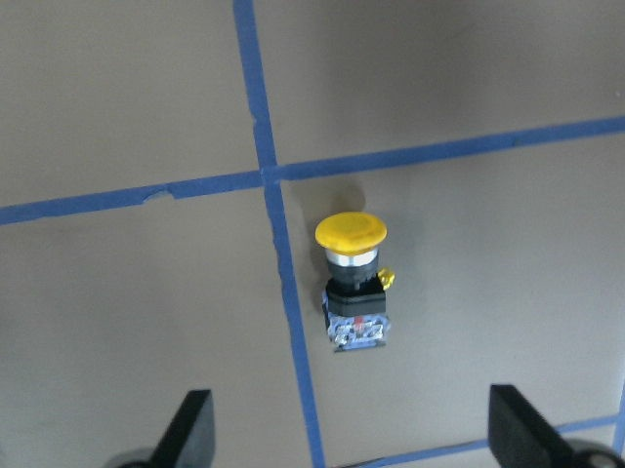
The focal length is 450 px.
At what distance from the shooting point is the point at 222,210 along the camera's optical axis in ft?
0.83

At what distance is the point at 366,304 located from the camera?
253mm

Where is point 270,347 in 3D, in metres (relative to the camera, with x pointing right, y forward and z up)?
(-0.028, 0.294, -0.073)

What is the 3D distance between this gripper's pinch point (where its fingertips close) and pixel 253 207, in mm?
128

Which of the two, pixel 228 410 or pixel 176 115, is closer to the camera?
pixel 176 115

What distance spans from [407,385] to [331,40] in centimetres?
23.0

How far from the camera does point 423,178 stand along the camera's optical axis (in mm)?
257

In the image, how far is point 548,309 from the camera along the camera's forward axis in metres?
0.30

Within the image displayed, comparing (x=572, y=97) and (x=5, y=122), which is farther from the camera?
(x=572, y=97)

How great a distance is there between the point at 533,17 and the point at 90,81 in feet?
0.73

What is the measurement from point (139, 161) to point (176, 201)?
0.03 metres

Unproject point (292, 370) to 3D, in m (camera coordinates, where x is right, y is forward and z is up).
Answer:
(-0.014, 0.302, -0.090)

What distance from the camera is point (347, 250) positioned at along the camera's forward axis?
0.770 ft

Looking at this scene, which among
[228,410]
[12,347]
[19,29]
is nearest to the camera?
[19,29]

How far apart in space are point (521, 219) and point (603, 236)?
0.189 feet

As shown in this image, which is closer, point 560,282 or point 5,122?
point 5,122

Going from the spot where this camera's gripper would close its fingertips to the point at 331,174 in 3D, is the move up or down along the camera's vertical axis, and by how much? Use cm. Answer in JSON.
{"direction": "up", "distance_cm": 9.2}

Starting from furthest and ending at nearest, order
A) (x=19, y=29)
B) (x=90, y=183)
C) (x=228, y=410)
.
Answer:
(x=228, y=410)
(x=90, y=183)
(x=19, y=29)

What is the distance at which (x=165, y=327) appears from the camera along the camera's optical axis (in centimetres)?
28.0

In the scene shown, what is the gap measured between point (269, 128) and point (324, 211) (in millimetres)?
56

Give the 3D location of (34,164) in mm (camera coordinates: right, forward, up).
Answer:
(-144, 234, 37)

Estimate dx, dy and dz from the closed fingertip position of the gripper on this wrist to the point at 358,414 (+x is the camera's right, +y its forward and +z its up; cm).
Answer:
(2.0, 16.4, -7.1)

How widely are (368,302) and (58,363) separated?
0.649 feet

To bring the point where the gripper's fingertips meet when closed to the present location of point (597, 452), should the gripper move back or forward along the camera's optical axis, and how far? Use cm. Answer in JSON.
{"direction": "back", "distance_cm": 5.7}

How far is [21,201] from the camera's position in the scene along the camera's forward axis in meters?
0.24

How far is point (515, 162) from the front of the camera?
25.8 centimetres

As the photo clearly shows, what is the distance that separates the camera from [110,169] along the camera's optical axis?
23.8 cm
